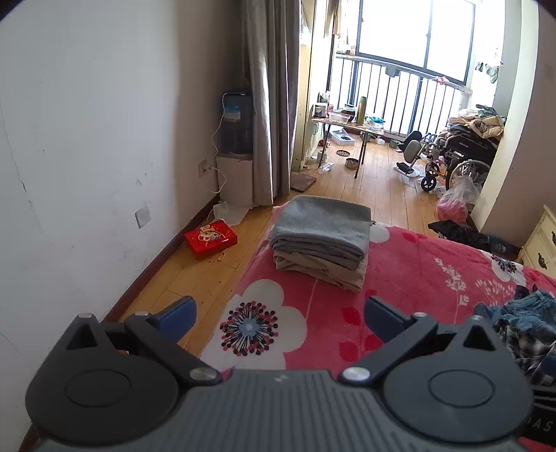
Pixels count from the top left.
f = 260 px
In this picture, how far from the camera is the spot at pixel <217, 43> (meters)? Just the number. 1.092
Compare the depth of the spot at pixel <420, 57> and the spot at pixel <405, 352>. Which is farther? spot at pixel <420, 57>
How far would I have to move to get from the spot at pixel <269, 123> to the spot at pixel <217, 43> in a straight line (meters)? Just the number. 0.568
Looking at this photo, what's the depth of the spot at pixel <93, 303> (meters)? Just the number. 0.829
Which has the lower depth value, the spot at pixel <269, 123> or the spot at pixel <198, 347>? spot at pixel <198, 347>
Give me the direct distance from the spot at pixel <405, 352> to the spot at pixel <420, 57>. Use meters. Just the number. 3.368
